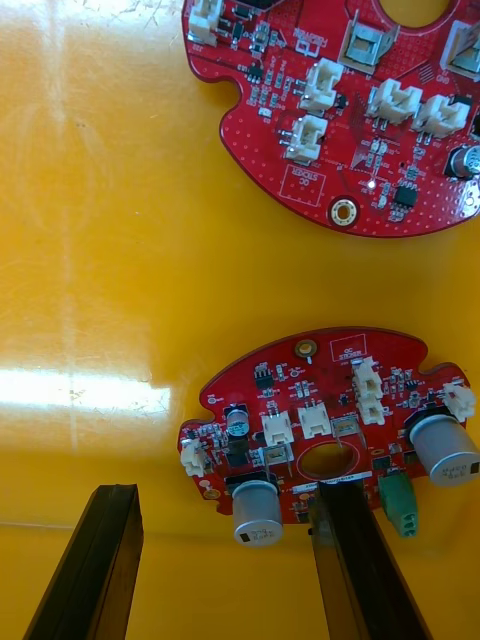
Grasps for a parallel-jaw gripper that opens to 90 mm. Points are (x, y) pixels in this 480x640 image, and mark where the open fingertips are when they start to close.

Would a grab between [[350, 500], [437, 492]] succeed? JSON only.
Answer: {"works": true}

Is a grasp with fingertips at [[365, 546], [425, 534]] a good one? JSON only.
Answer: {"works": false, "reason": "misses"}

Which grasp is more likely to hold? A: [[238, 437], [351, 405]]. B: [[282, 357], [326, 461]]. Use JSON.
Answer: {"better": "B", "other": "blocked"}

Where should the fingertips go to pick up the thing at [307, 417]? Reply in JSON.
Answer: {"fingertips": [[285, 386], [300, 450]]}

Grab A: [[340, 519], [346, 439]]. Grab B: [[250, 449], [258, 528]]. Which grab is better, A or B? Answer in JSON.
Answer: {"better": "B", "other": "misses"}

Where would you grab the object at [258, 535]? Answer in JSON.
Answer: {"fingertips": [[198, 492], [309, 487]]}

